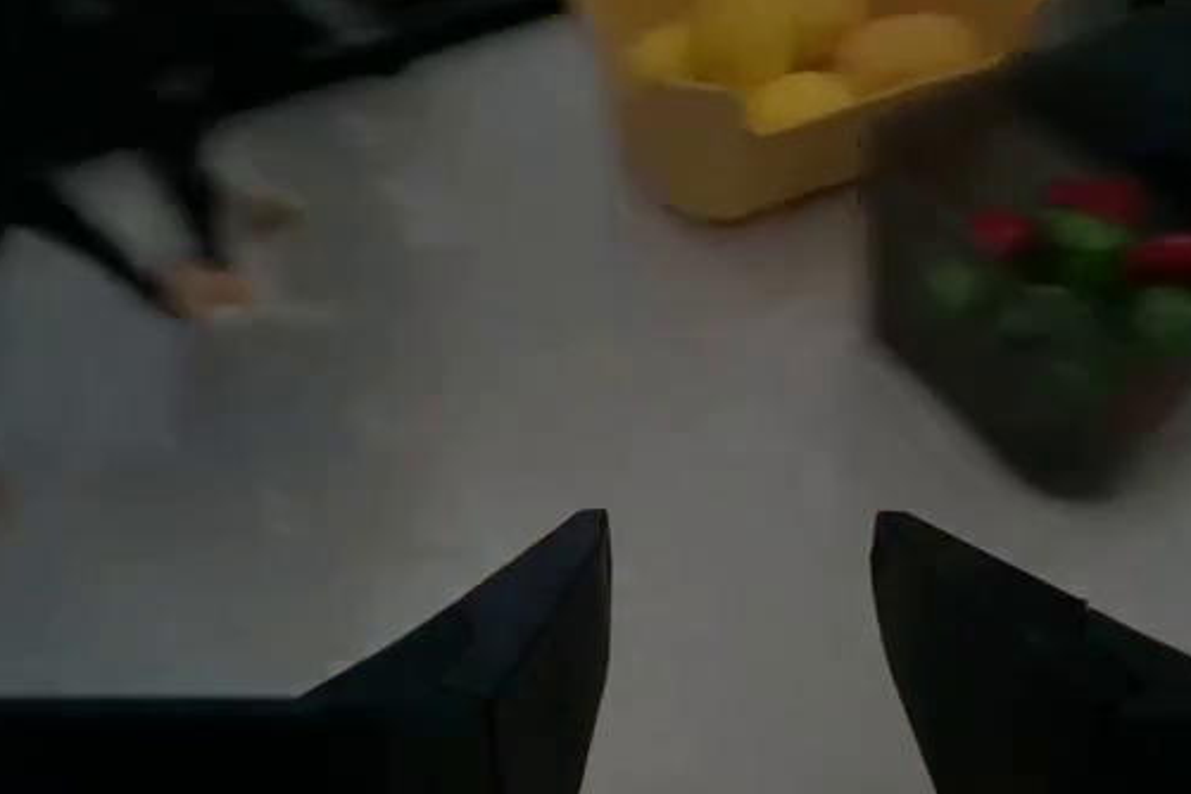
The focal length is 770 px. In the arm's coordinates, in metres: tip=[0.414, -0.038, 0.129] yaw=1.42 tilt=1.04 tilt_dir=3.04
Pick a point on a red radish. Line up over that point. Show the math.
Red radish: at (1106, 198)
Where the gripper would land: (758, 780)
Gap right in the image ≈ 0.161 m
Gap up in the image ≈ 0.219 m
Image right, in the arm's axes = (cos(yaw), sin(yaw)) = (cos(1.42), sin(1.42)) = (0.150, 0.989)
Image up, in the arm's axes = (-sin(yaw), cos(yaw)) = (-0.989, 0.150)
Move = gap right × image right + gap up × image up = 0.161 × (0.150, 0.989) + 0.219 × (-0.989, 0.150) = (-0.192, 0.192) m
New position = tip + move = (0.414, -0.038) + (-0.192, 0.192) = (0.222, 0.154) m
Distance to move = √((-0.192)² + 0.192²) = 0.272 m
Lined up before moving (within 0.02 m)? 0.272 ≥ 0.02, so no
